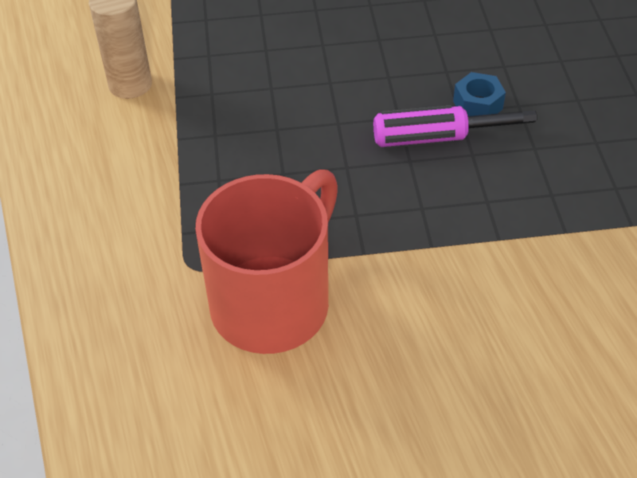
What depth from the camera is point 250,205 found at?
1.975 ft

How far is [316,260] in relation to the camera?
556 mm

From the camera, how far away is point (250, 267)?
25.08 inches

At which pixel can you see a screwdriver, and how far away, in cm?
(436, 125), 69.4 cm

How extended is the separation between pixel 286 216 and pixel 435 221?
113 millimetres

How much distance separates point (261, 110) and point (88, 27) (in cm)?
17.5

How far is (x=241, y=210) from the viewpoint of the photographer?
0.60 metres

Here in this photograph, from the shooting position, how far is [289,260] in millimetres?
640

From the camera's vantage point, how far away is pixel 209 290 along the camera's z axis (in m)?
0.58

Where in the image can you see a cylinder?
(122, 46)

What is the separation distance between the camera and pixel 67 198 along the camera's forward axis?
68.3cm

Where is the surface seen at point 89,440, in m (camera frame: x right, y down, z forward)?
(-0.130, 0.115, 0.564)

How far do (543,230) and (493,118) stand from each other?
0.10 meters

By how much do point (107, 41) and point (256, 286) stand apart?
257 mm

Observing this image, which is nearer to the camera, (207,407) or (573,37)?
(207,407)

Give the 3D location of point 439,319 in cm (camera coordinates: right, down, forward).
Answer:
(7.5, 5.0, 61.4)

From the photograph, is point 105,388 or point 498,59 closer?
point 105,388

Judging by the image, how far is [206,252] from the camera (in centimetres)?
55.0

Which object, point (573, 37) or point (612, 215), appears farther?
point (573, 37)
